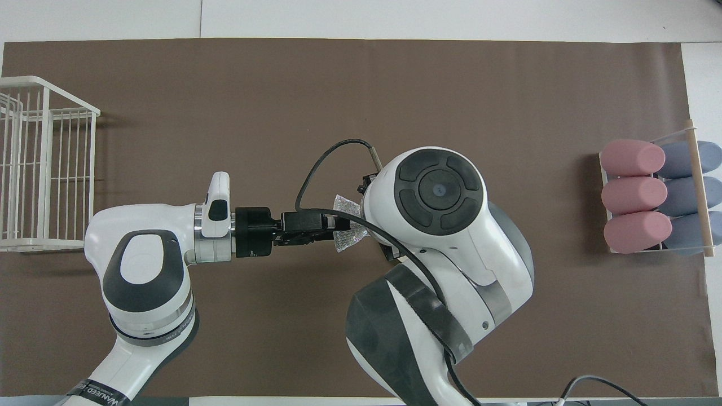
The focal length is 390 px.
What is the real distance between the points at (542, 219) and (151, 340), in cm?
76.8
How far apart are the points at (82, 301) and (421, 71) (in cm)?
90.5
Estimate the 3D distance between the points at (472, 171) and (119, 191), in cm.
83.5
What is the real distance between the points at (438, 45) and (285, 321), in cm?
71.2
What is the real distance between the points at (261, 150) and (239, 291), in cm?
31.6
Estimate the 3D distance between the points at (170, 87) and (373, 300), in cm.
79.4
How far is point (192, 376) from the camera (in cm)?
81.0
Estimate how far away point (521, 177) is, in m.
0.87
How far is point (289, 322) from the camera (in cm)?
83.0
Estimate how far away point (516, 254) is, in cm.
32.8
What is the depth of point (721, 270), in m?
0.84
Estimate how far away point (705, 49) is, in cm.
89.4
